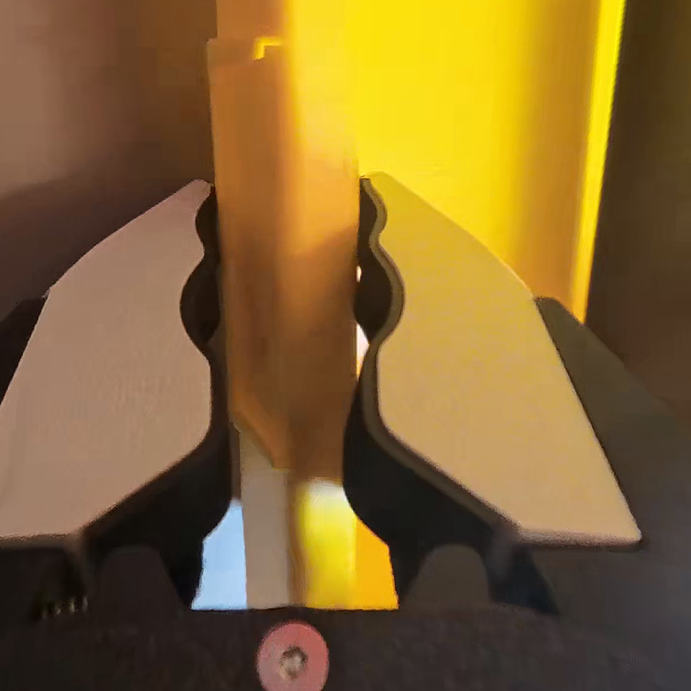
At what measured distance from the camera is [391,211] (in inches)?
4.39

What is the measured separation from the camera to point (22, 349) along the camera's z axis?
8.3 cm

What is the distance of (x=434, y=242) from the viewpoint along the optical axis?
0.106 meters

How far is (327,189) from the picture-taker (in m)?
0.100

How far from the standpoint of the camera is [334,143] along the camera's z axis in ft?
0.319

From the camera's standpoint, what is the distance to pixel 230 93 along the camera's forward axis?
0.325ft

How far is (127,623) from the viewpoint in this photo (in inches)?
2.21

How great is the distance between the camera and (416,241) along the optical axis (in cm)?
10.7

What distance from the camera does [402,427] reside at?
7.7cm
